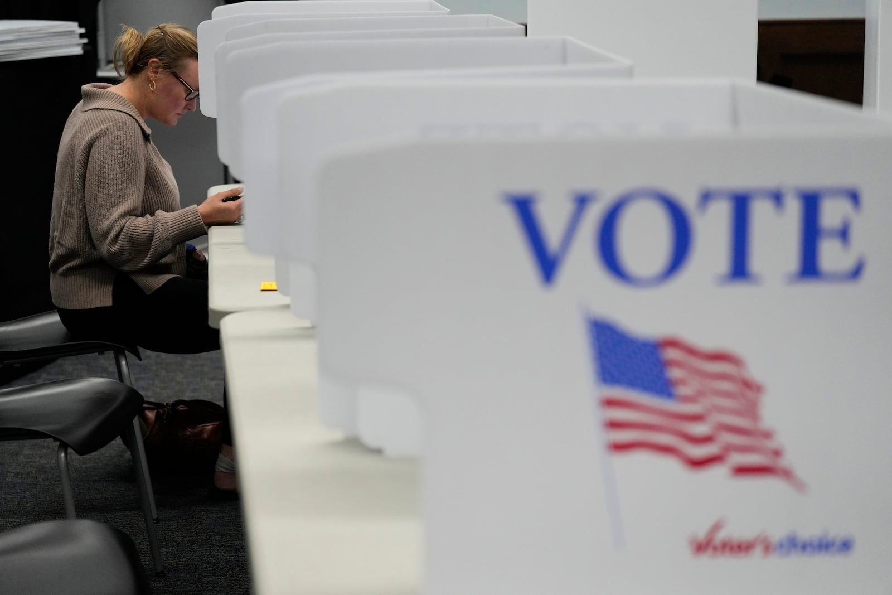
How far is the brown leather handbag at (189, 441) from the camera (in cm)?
659.3
